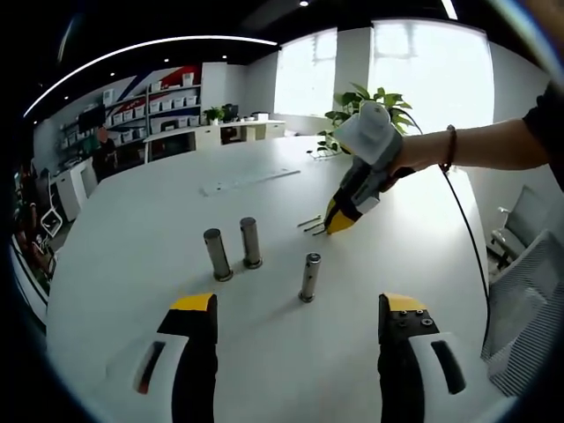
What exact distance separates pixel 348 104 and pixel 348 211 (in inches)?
28.44

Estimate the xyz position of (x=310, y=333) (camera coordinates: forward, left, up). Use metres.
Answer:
(0.160, -0.017, -0.119)

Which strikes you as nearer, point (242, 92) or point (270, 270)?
point (270, 270)

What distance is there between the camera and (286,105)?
3.681 metres

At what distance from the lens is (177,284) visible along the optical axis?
193 millimetres

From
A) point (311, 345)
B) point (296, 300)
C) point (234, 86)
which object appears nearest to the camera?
point (311, 345)

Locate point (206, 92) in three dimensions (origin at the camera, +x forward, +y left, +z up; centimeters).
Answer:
(397.2, 241.2, 337.9)

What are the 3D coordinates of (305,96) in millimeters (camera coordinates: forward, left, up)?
(3214, -238, 2371)

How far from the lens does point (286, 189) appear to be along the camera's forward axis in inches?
17.70

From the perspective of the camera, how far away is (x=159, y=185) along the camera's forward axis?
454mm

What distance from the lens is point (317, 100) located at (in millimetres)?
3034

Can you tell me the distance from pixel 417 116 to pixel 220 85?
498.9 centimetres

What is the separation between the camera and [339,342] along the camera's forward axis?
0.150m

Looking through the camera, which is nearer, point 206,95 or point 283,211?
point 283,211

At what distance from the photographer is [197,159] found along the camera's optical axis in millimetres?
686

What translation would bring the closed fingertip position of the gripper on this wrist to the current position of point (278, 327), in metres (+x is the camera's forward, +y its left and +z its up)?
(0.049, 0.018, -0.055)

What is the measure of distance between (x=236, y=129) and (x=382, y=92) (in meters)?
3.701

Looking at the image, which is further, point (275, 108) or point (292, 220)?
point (275, 108)

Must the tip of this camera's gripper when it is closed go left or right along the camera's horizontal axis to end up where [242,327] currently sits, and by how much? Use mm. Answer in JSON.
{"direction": "left", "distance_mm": 55}

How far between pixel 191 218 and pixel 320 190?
30.2 centimetres

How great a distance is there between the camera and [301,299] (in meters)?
0.195

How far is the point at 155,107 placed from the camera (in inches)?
125.66

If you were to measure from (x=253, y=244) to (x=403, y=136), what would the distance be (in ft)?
0.816

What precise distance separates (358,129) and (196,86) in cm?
550.8

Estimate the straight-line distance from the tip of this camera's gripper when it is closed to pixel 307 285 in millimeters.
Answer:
67

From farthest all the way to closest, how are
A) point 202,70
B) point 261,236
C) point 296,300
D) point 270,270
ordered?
point 202,70 → point 261,236 → point 270,270 → point 296,300

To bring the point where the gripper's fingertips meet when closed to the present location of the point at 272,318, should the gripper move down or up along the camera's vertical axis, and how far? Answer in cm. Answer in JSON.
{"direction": "down", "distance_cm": 5.0}
